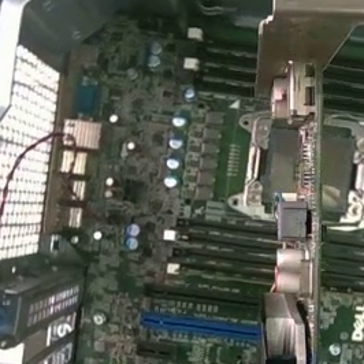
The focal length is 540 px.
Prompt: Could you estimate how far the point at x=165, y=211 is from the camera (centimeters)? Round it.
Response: It's roughly 38cm from the lens.

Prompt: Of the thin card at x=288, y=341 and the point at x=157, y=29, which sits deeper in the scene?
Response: My answer is the point at x=157, y=29.

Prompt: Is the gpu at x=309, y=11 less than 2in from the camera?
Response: No

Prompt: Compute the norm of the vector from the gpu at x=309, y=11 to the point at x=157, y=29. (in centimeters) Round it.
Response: My estimate is 28cm.

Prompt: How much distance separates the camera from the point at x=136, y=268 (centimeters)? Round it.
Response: Maybe 38cm.

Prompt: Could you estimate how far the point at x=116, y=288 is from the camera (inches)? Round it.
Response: 15in, roughly.

